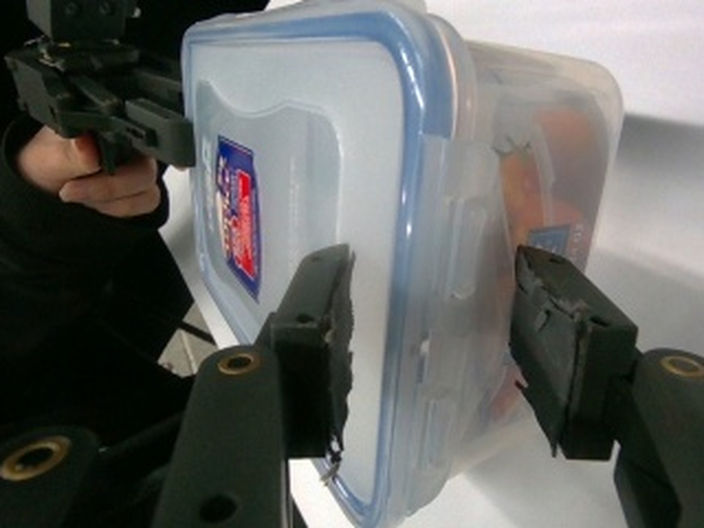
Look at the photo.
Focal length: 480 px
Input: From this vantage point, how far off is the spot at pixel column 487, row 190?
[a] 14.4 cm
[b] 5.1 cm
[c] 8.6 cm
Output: c
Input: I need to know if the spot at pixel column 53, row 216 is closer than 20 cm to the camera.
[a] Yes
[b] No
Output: b
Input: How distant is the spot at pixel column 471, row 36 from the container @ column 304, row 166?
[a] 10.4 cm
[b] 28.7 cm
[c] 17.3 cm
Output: c
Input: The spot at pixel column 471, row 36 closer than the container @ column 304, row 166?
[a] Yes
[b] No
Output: b
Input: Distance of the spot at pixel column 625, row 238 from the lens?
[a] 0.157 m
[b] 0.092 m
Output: a
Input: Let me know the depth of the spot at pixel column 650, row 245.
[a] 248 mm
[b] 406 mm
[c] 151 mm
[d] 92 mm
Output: c
